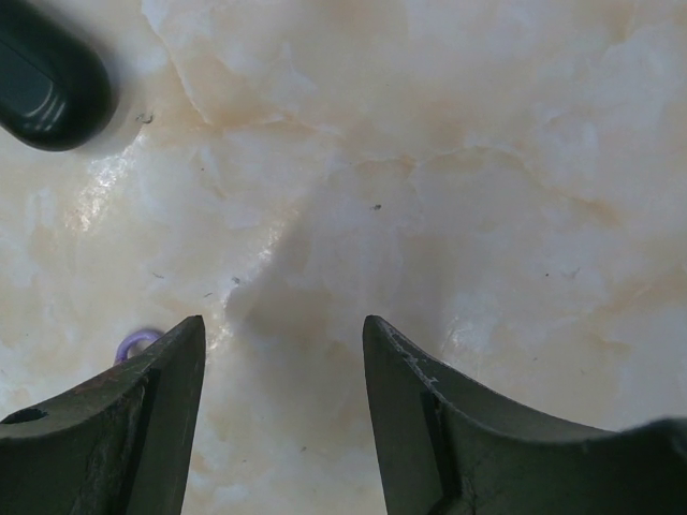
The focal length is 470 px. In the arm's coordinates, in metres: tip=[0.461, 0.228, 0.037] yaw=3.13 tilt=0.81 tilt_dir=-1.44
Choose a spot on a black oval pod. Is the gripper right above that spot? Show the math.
Black oval pod: pixel (10, 59)
Going straight down, the gripper lands at: (291, 315)
Gap right in the picture ≈ -0.087 m
Gap up in the picture ≈ 0.084 m
Picture right, in the arm's axes = (cos(yaw), sin(yaw)) = (cos(3.13), sin(3.13)) = (-1.000, 0.012)
Picture up, in the arm's axes = (-sin(yaw), cos(yaw)) = (-0.012, -1.000)
Move = gap right × picture right + gap up × picture up = -0.087 × (-1.000, 0.012) + 0.084 × (-0.012, -1.000) = (0.086, -0.085) m
New position = tip + move = (0.461, 0.228) + (0.086, -0.085) = (0.547, 0.143) m
Distance to move = √(0.086² + (-0.085)²) = 0.121 m
Lined up (within 0.02 m)? 0.121 ≥ 0.02, so no
